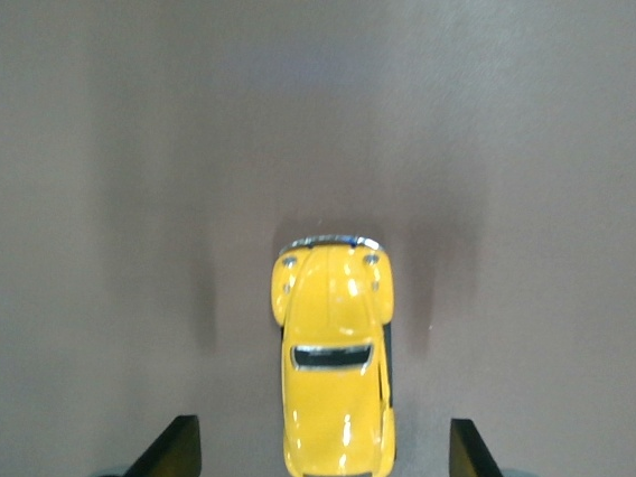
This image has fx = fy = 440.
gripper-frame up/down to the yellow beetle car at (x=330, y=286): up by 5.5cm
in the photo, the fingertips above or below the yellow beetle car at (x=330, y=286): below
